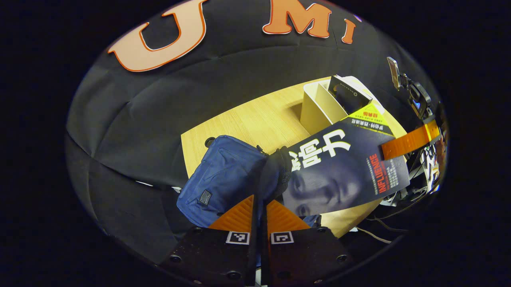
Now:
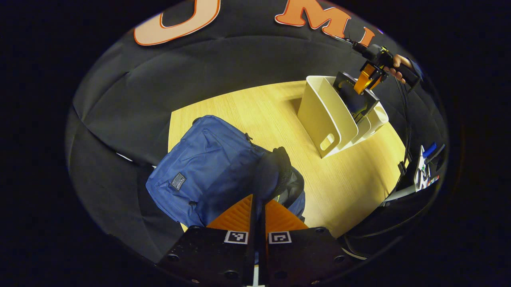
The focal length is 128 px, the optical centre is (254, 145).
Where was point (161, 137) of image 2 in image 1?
[177, 160]
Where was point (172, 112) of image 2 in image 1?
[182, 135]
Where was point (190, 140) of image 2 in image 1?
[210, 160]
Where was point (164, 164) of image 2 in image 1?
[190, 184]
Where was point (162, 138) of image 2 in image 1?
[177, 160]
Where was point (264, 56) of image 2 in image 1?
[258, 69]
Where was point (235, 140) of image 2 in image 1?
[249, 153]
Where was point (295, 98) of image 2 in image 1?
[295, 104]
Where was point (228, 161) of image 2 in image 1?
[246, 172]
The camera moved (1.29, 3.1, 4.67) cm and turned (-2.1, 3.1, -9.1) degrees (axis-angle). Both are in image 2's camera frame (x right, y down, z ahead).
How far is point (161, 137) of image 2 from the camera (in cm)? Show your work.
Match in image 1: (177, 160)
Lens distortion: too large to triangulate
Depth: about 54.6 cm
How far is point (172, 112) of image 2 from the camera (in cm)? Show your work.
Match in image 1: (182, 135)
Lens distortion: too large to triangulate
Depth: about 52.0 cm
